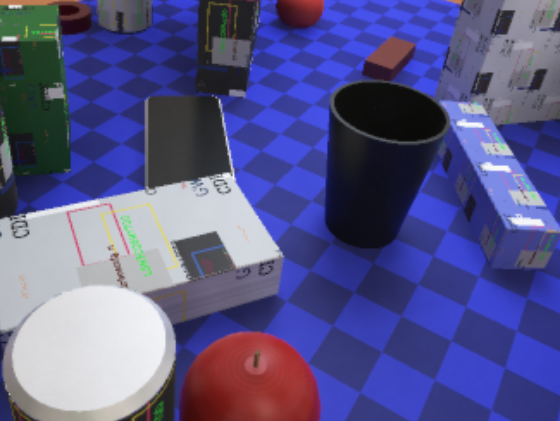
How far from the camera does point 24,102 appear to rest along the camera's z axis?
45.5 cm

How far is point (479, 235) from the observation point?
0.50 m

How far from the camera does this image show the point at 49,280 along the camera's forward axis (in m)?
0.37

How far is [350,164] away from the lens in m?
0.43

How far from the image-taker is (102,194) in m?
0.49

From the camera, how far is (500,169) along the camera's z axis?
1.678 feet

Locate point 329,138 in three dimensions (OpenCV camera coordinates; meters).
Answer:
(0.036, -0.052, 0.442)

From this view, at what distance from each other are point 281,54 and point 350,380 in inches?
17.31

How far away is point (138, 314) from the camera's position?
25.6 cm

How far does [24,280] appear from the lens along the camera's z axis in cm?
37.0

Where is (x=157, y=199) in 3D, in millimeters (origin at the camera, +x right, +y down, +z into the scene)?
(-89, -9, 439)
